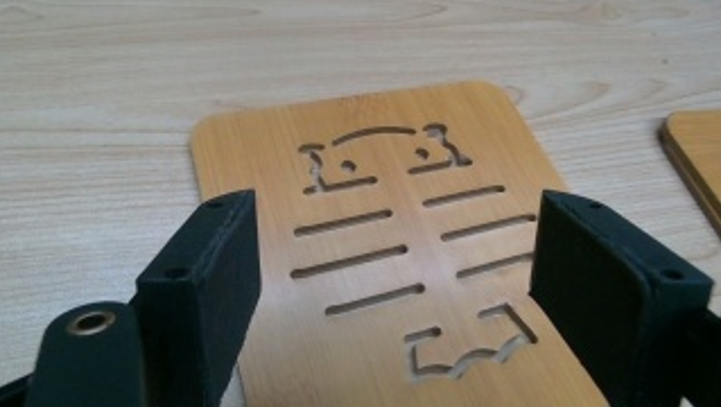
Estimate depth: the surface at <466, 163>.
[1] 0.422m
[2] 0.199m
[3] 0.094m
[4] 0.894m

2

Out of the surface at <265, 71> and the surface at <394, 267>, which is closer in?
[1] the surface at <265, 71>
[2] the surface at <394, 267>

2

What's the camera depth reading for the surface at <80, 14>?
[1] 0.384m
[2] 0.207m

2

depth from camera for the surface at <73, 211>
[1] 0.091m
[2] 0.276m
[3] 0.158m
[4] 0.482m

3

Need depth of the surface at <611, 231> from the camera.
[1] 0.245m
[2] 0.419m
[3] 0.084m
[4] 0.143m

3

